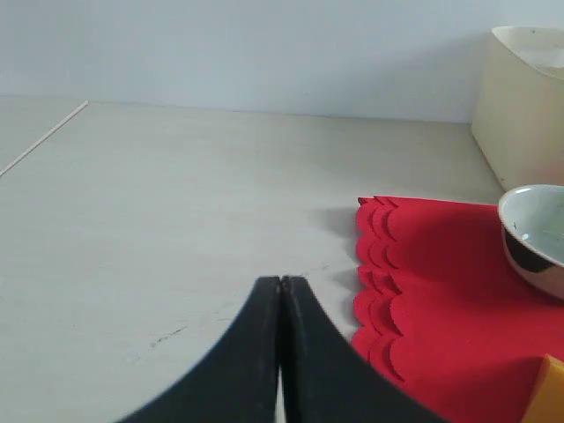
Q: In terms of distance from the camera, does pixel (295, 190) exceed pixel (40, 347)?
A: Yes.
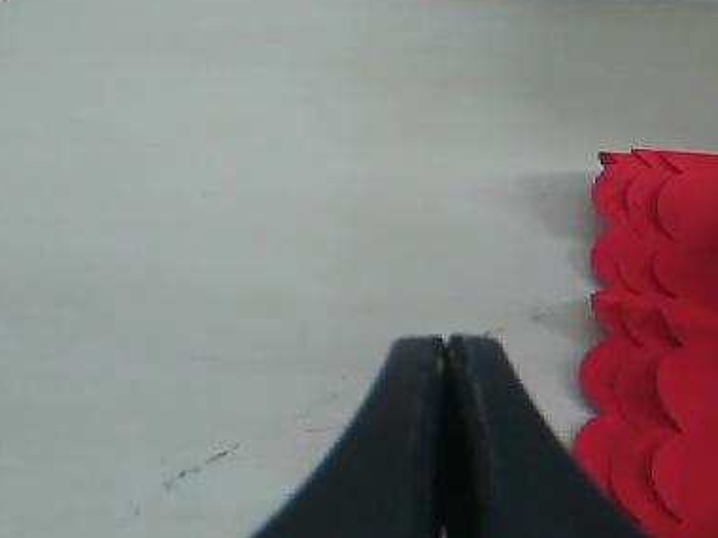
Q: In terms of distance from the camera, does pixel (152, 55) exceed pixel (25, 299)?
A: Yes.
